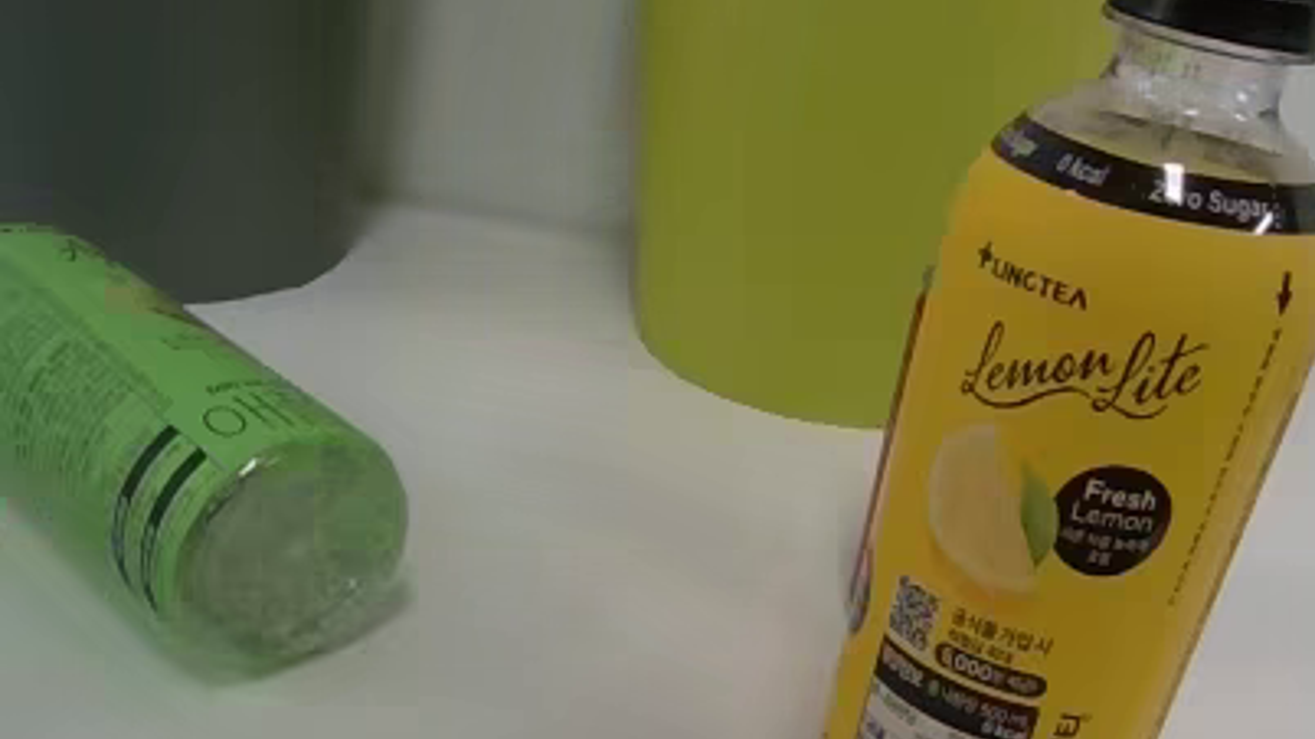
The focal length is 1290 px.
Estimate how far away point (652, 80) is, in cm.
46.8
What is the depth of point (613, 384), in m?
0.487
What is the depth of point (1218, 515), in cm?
20.2
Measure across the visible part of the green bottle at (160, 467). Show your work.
Physical size ≈ 6.5 cm
Edge pixels: (87, 575), (241, 351)
Size in the image = √((241 - 87)² + (575 - 351)²) = 272 px
